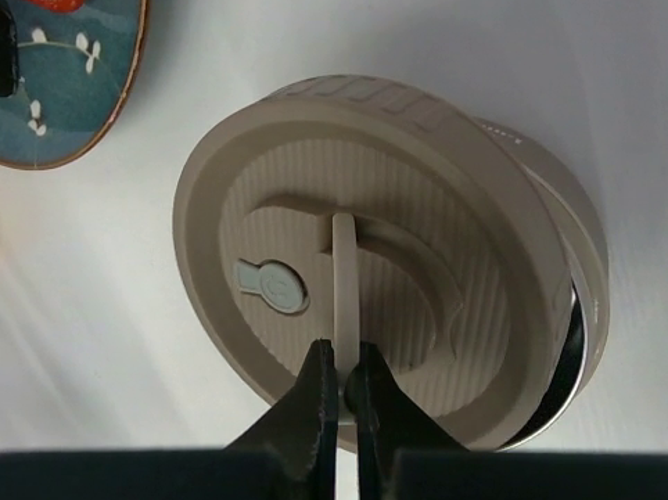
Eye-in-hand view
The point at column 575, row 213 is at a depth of 175 mm.
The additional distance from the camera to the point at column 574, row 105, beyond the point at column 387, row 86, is 45 mm.
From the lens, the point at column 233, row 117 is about 138 mm away.
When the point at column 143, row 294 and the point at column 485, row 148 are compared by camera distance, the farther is the point at column 143, row 294.
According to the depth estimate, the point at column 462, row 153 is 117 mm from the camera.
